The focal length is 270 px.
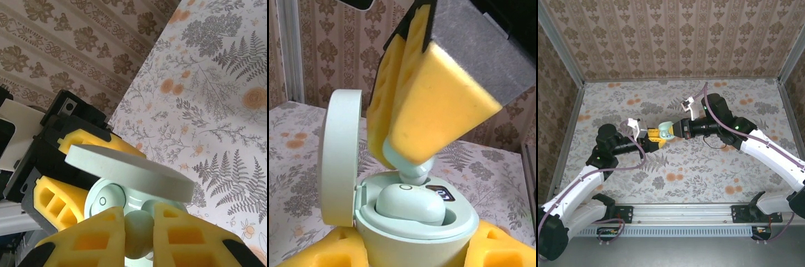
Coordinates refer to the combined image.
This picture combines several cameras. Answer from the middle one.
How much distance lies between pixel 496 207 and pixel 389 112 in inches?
18.21

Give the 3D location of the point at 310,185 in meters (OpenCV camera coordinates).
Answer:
(-0.175, 0.098, 0.514)

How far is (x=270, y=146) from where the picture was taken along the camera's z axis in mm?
619

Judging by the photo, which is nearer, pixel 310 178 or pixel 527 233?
pixel 527 233

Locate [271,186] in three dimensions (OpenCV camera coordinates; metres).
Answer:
(-0.242, 0.098, 0.501)

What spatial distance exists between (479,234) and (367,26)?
75.4 cm

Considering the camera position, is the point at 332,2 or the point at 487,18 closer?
the point at 487,18

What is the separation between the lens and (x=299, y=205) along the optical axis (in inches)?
18.31

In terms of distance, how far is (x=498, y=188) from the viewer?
0.563 metres

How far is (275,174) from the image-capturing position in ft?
1.748

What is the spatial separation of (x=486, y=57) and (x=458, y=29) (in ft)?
0.047

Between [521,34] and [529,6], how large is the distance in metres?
0.012

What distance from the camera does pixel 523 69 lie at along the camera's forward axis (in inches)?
4.17

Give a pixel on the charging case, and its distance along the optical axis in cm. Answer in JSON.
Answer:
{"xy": [415, 252], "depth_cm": 7.9}

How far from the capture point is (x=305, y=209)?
458mm

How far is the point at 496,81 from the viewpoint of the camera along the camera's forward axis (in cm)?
9.6

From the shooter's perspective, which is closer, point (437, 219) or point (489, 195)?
point (437, 219)

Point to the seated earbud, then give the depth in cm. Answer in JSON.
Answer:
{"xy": [410, 205], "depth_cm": 8.7}

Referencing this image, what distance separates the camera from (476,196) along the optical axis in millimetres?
532
